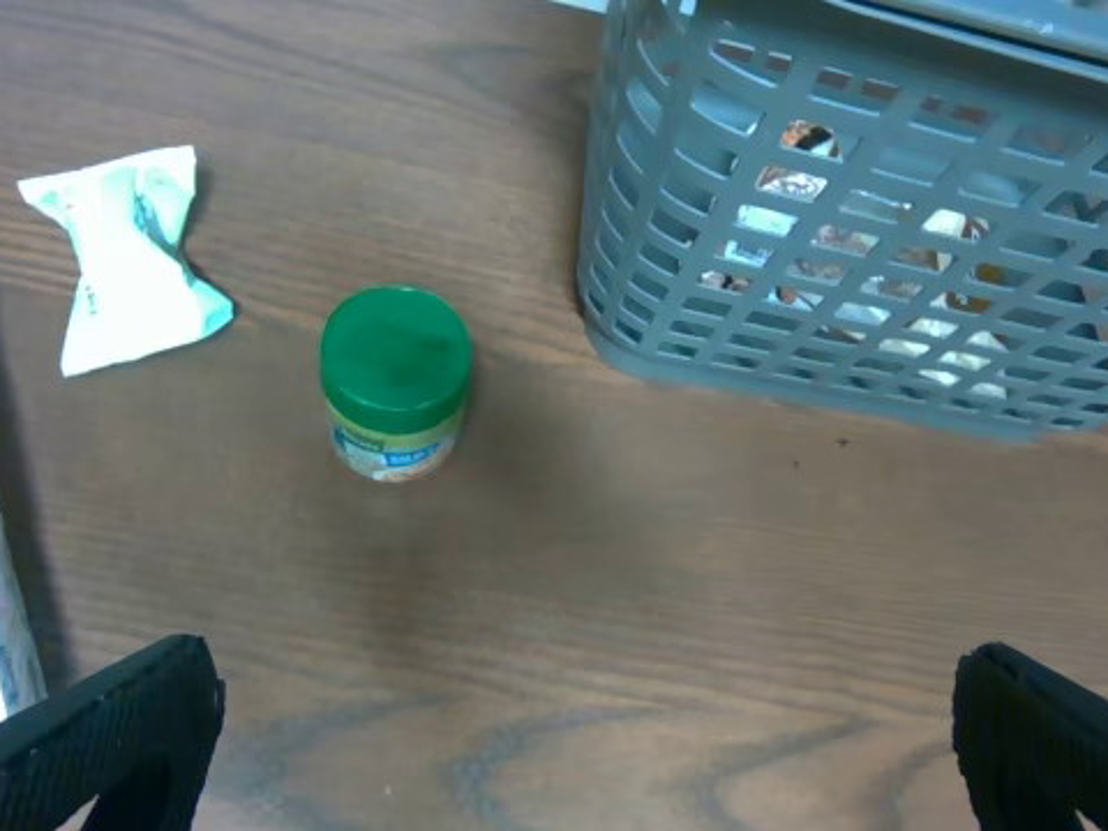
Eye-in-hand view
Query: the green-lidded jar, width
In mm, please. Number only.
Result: 65
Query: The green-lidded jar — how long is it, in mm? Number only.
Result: 97
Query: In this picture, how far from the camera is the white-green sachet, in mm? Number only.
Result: 359
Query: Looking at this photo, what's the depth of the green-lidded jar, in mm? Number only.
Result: 323
